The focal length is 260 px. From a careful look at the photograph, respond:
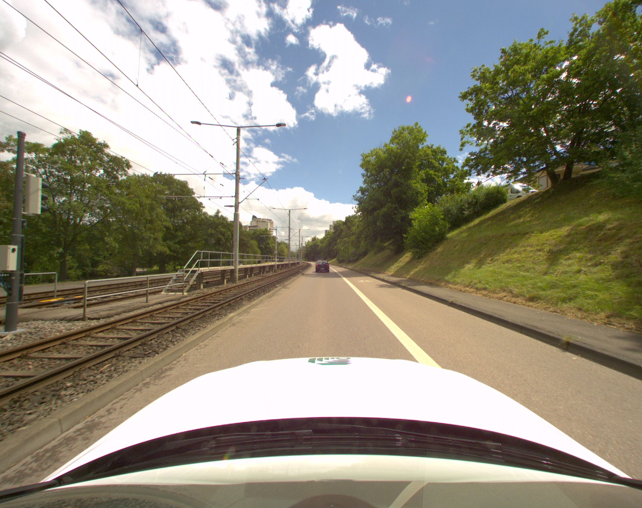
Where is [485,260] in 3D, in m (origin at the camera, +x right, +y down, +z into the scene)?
(7.54, 0.31, 11.82)

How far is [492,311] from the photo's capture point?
21.2ft

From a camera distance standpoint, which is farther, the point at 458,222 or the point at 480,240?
the point at 458,222

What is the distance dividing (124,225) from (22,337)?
24.2 metres

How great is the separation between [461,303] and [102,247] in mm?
29640

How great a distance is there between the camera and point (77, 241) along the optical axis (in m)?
20.3

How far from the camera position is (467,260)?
1336 cm

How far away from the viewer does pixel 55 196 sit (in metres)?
18.1

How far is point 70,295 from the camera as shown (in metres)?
11.3

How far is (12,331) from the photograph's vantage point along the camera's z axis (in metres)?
5.47

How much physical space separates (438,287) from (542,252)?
408 cm

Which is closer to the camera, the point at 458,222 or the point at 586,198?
the point at 586,198

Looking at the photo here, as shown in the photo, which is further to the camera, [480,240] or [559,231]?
[480,240]

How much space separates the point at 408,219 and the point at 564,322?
76.1ft

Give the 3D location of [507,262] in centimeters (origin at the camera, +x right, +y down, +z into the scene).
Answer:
(753, 33, 1037)

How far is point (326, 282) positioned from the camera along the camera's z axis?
18.2m

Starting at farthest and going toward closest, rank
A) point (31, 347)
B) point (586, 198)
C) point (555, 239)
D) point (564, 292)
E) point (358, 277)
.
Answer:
point (358, 277) > point (586, 198) > point (555, 239) > point (564, 292) > point (31, 347)

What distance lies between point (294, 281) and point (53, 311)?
42.5 ft

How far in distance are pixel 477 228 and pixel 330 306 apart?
1573 centimetres

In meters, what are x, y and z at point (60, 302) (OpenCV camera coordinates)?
(-9.00, 1.65, 9.27)

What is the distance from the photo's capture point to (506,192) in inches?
995

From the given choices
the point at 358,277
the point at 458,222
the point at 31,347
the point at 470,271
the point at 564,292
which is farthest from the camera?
the point at 458,222

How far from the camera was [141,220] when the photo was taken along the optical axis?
81.3ft
